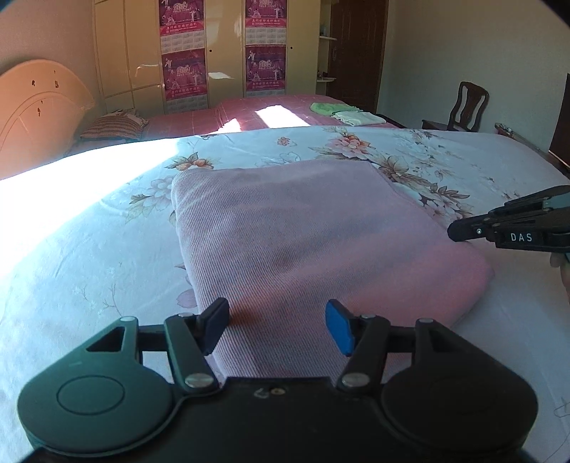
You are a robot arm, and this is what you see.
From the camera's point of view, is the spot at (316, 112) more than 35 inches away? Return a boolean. true
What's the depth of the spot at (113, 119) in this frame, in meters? 1.249 meters
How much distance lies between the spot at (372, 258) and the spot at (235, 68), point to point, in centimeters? 239.6 centimeters
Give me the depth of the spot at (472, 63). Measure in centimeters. 159.5 centimeters
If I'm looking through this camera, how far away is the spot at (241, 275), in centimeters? 18.1 centimeters
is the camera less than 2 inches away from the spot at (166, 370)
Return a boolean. false
